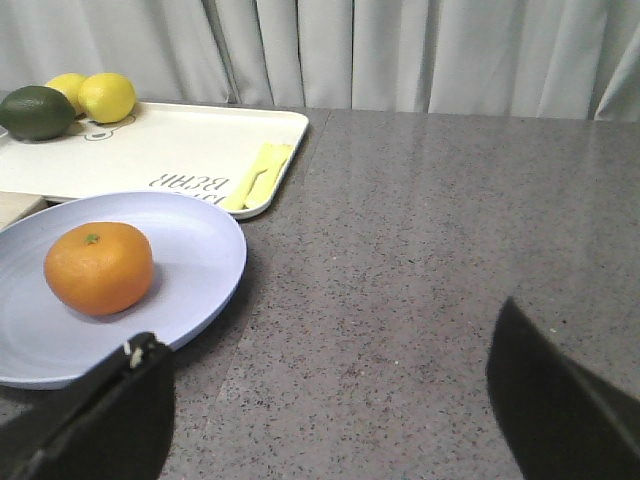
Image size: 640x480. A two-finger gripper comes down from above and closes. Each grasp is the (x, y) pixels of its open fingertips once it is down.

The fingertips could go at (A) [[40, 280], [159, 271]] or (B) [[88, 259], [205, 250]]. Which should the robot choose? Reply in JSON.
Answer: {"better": "A", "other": "finger_hits_object"}

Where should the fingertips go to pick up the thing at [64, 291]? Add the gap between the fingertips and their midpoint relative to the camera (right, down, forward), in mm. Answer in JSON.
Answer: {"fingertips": [[38, 281], [164, 265]], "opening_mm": 90, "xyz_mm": [-162, 34, 374]}

